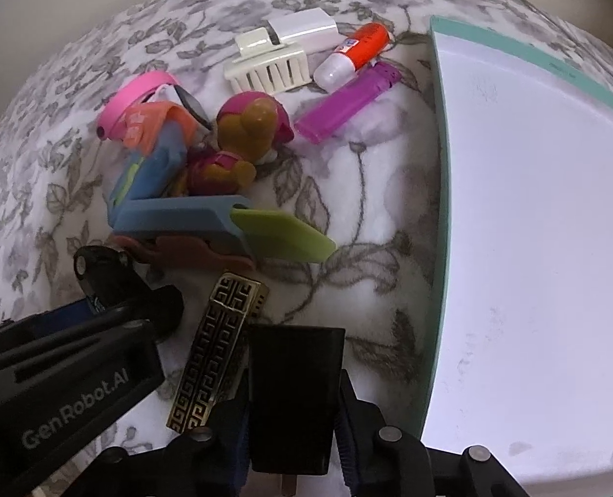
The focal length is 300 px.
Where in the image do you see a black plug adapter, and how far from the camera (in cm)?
(294, 394), 8.5 cm

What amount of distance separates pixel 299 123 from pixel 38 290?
23.2cm

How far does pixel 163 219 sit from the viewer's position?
11.5 cm

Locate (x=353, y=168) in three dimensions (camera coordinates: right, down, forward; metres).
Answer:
(0.025, -0.043, 0.153)

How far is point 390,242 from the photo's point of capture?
0.14 meters

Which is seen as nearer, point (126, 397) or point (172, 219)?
point (126, 397)

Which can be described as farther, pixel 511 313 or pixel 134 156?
pixel 134 156

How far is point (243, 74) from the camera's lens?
0.517ft

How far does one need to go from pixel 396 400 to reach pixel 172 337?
0.373ft

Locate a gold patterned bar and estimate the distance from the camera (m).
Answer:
[218,354], 0.117 m

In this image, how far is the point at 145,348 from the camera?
0.225 feet

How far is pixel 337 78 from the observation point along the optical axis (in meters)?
0.17

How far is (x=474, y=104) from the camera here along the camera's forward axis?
156mm

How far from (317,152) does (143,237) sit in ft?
0.33

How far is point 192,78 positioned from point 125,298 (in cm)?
18.8

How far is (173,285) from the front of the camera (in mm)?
141

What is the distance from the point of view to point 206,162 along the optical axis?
137 millimetres

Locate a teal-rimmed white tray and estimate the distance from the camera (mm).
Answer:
[546,264], 119 mm

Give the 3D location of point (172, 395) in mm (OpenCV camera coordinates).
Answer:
(-69, 73, 128)

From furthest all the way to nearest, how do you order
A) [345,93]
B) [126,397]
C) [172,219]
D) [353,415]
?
1. [345,93]
2. [172,219]
3. [353,415]
4. [126,397]
